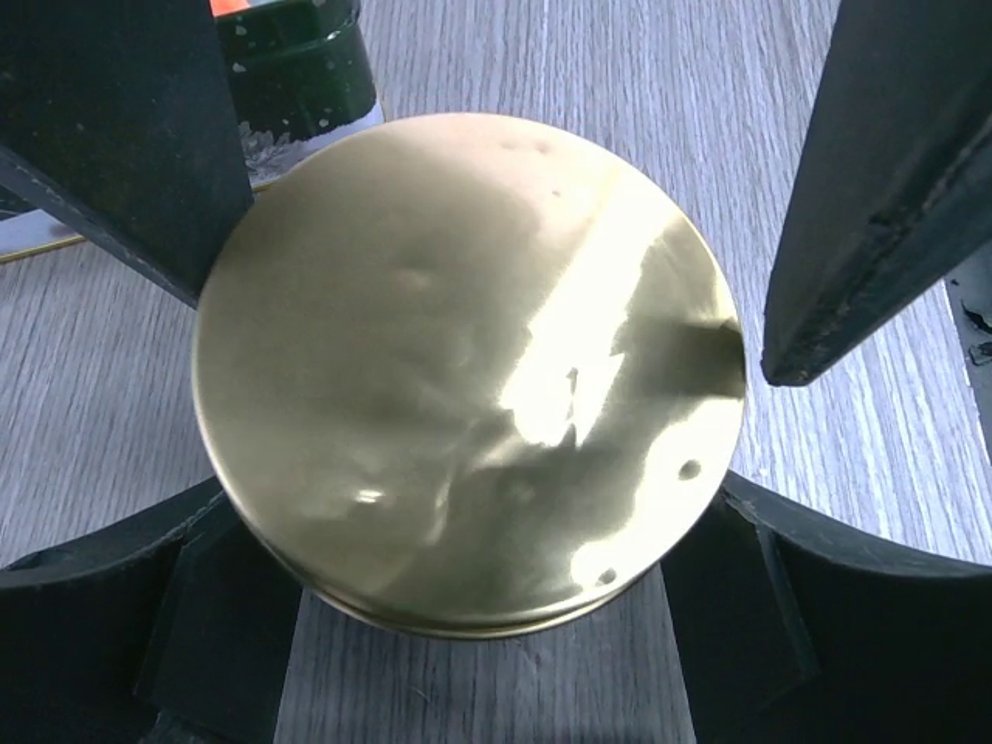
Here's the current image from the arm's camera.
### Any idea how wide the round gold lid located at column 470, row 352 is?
Approx. 8.2 centimeters.

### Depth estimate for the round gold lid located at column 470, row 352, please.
Approx. 9.0 centimeters.

